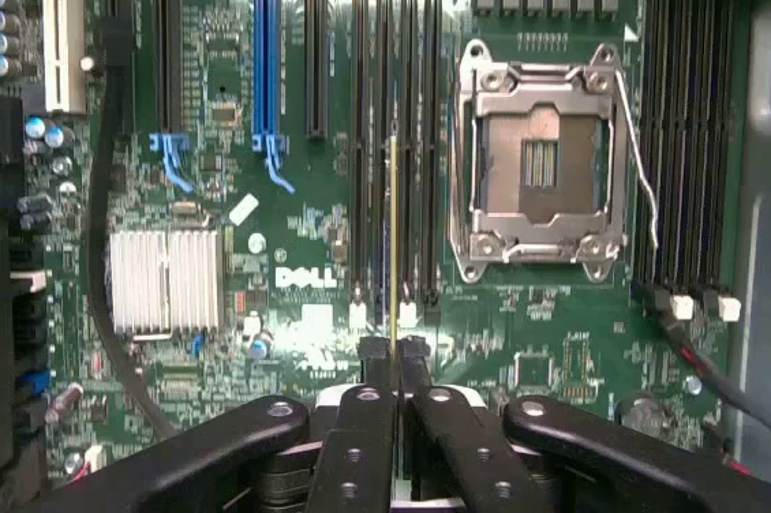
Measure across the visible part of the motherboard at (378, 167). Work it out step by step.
Physical size ≈ 31.1 cm
Edges: (27, 167), (738, 167)
Size in the image = 738 - 27 = 711 px
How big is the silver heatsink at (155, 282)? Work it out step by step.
Physical size ≈ 4.6 cm
Edges: (112, 282), (220, 282)
Size in the image = 220 - 112 = 108 px
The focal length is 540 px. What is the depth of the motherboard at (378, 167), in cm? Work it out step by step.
Depth = focal length × physical size / size in the image = 540 × 31.1 / 711 = 23.6 cm
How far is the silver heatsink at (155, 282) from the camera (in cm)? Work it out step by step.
Depth = focal length × physical size / size in the image = 540 × 4.6 / 108 = 23.0 cm
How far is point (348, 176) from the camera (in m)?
0.235
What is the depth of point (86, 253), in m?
0.231
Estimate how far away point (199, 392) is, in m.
0.232
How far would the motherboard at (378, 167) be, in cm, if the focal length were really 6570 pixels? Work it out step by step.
Depth = focal length × physical size / size in the image = 6570 × 31.1 / 711 = 287.4 cm
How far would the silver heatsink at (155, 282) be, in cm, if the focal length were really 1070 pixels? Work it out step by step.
Depth = focal length × physical size / size in the image = 1070 × 4.6 / 108 = 45.6 cm
